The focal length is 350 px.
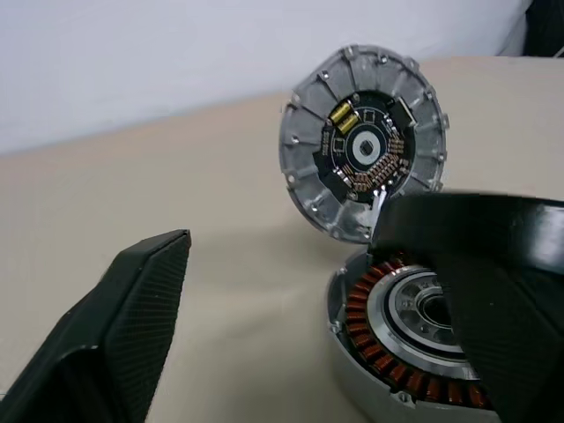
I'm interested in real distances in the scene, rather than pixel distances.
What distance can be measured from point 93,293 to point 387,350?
0.102 metres

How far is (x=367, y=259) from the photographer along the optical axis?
0.554 ft

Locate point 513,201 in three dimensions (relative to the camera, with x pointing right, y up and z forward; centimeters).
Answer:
(4.5, 0.3, 6.6)

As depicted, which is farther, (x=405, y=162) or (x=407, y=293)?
(x=405, y=162)

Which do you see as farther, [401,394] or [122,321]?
[401,394]

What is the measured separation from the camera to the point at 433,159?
0.591 ft

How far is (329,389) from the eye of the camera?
141 millimetres

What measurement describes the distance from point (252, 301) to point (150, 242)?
0.358ft

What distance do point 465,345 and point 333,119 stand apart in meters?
0.109

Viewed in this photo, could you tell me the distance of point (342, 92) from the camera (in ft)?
0.517

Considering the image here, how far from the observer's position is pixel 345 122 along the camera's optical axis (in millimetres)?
163

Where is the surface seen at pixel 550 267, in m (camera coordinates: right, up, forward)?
(0.050, -0.010, 0.064)

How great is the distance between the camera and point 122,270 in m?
0.072

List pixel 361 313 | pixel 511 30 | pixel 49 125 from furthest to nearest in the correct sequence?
1. pixel 511 30
2. pixel 49 125
3. pixel 361 313

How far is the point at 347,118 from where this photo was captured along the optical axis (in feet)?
0.537

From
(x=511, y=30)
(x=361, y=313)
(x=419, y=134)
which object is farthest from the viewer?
(x=511, y=30)

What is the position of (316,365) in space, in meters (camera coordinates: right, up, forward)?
(0.015, -0.066, 0.151)

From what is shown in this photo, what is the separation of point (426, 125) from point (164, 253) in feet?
0.487

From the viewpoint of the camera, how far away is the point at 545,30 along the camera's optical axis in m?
0.822

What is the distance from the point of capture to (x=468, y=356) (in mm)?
82

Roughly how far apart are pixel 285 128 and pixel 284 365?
0.104m

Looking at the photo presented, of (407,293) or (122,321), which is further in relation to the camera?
(407,293)

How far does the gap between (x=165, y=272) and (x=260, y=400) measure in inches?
3.39
